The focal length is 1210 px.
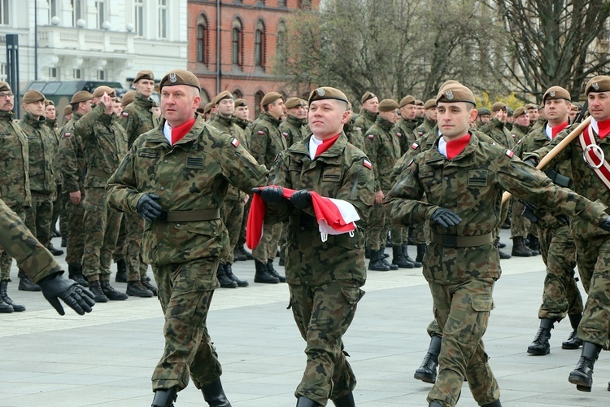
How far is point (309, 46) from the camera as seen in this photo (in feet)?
161

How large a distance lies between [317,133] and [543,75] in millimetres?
32780

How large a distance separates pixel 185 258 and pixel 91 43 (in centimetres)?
5437

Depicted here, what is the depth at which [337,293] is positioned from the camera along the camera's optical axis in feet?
24.1

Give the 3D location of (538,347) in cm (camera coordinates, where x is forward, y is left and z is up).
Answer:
(1049, -203, -126)

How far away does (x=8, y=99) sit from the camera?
544 inches

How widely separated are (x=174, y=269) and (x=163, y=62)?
2354 inches

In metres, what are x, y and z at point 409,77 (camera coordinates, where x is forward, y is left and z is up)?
(46.31, -4.01, 4.82)

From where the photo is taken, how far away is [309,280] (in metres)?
7.42

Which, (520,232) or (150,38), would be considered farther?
(150,38)

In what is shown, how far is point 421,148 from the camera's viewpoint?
12.6 metres

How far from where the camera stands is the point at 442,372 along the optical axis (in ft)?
23.6

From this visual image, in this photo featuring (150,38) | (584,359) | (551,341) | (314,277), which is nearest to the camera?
(314,277)

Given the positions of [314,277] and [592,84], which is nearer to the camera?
[314,277]

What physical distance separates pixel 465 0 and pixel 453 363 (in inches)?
1503

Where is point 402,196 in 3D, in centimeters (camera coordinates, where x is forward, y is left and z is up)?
(788, -64, 5)

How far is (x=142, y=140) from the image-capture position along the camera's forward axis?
7.93 meters

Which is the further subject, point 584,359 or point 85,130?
point 85,130

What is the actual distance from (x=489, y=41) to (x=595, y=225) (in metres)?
35.9

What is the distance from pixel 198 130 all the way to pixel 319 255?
3.88 ft

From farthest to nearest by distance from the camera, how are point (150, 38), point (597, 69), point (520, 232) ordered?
point (150, 38)
point (597, 69)
point (520, 232)

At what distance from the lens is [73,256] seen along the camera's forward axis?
1492 centimetres

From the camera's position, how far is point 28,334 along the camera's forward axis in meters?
11.5
